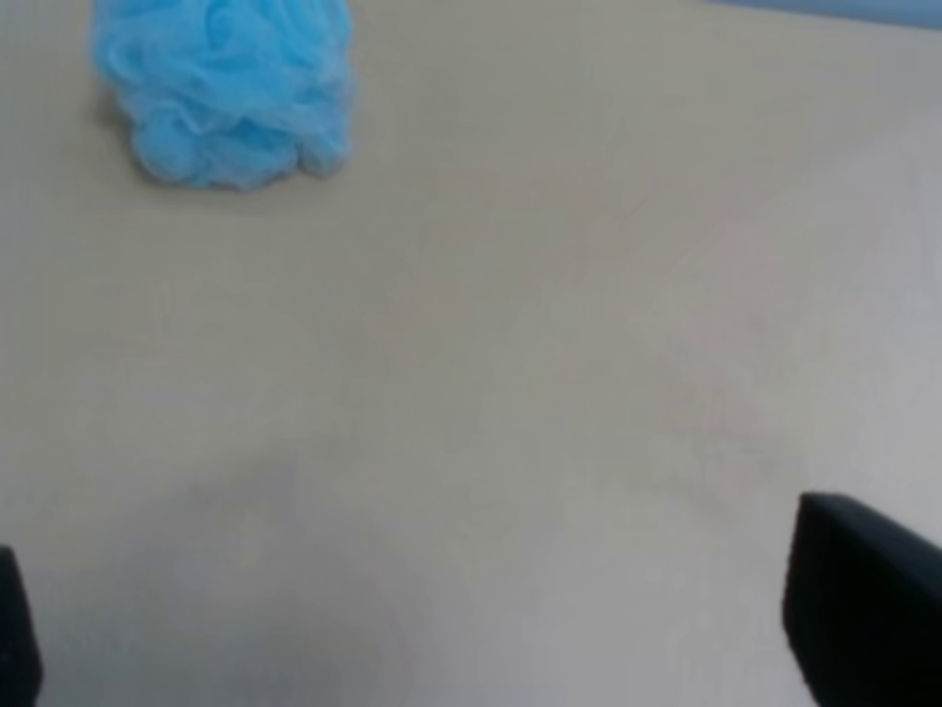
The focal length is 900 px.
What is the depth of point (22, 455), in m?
0.41
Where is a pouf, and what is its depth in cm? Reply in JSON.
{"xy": [222, 87], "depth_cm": 45.6}
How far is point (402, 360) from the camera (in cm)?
44.4
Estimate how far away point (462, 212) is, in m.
0.50
